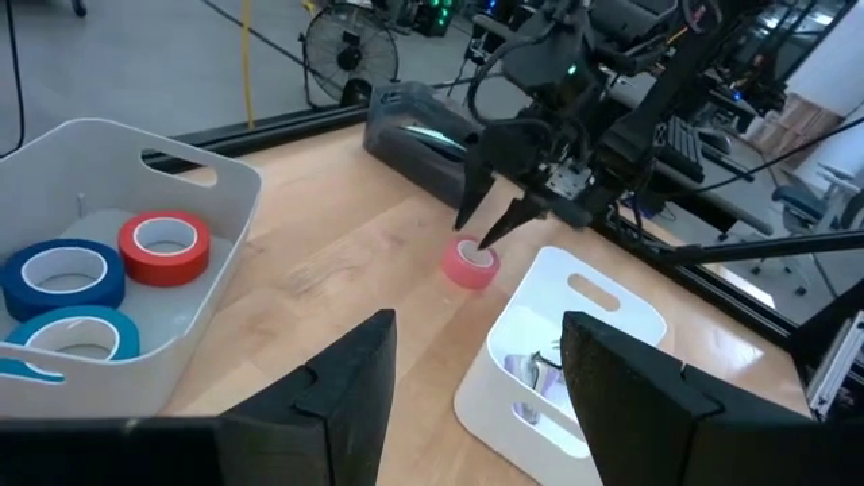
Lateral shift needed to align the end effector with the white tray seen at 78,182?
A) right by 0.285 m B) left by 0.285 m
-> B
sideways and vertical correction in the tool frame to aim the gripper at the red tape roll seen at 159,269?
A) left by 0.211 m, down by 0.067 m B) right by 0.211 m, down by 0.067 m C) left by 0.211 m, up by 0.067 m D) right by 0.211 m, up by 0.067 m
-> A
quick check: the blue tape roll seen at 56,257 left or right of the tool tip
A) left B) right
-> A
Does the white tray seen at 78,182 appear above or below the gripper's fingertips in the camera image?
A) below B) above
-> B
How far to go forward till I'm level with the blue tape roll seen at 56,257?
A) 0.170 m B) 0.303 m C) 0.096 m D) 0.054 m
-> A
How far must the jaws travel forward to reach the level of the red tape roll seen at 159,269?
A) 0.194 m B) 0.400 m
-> A
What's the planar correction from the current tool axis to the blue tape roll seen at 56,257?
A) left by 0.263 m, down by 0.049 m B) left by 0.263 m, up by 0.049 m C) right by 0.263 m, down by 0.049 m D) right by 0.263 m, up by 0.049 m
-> A
